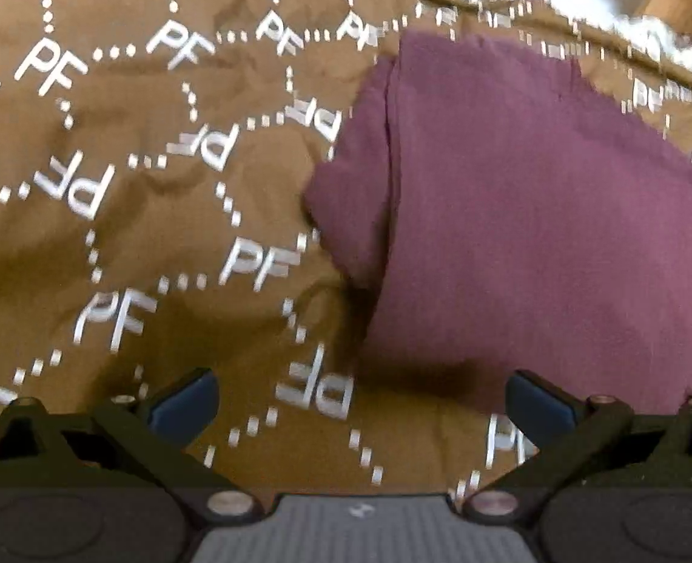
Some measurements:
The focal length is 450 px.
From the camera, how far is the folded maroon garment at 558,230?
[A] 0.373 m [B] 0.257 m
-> [B] 0.257 m
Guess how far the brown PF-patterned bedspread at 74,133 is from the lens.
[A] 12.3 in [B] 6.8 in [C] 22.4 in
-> [B] 6.8 in
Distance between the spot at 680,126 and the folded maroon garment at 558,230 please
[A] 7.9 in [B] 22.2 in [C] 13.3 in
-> [A] 7.9 in
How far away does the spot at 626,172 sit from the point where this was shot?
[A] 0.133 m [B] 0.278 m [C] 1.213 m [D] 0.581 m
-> [B] 0.278 m
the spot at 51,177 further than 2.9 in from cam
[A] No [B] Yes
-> [B] Yes
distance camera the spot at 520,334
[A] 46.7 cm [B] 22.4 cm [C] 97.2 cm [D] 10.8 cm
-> [B] 22.4 cm
